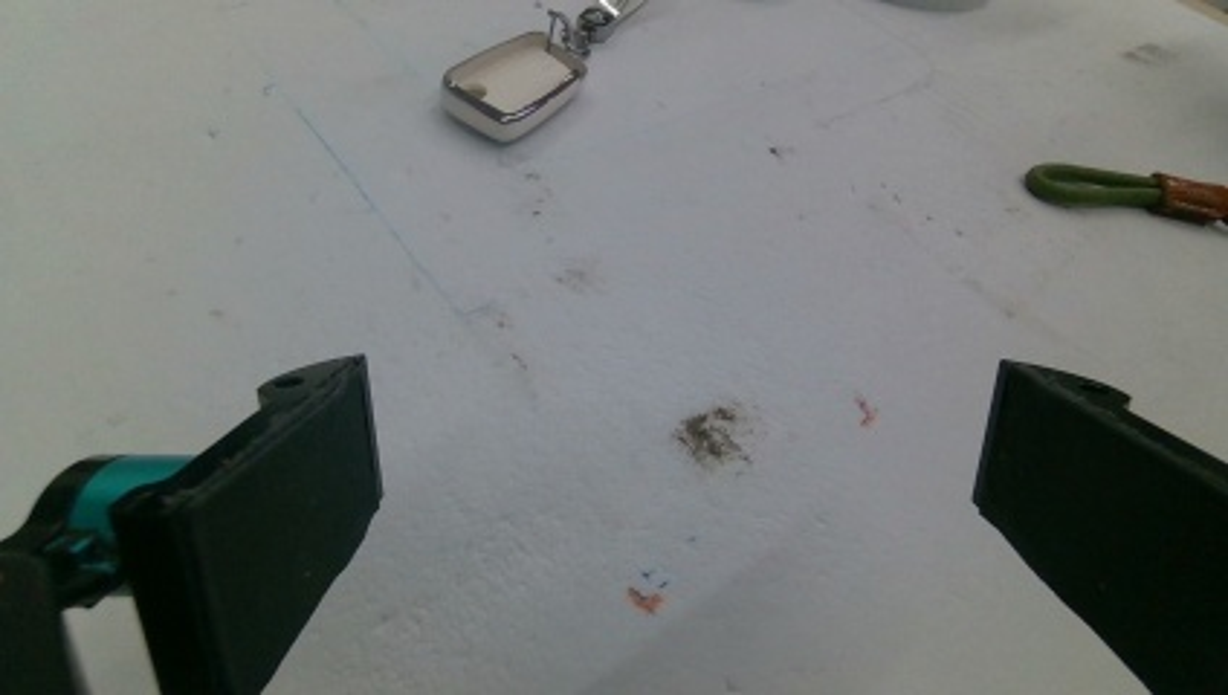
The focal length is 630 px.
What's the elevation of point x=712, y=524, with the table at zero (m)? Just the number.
0.000
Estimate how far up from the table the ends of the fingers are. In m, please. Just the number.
0.073
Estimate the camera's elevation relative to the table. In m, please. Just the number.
0.165
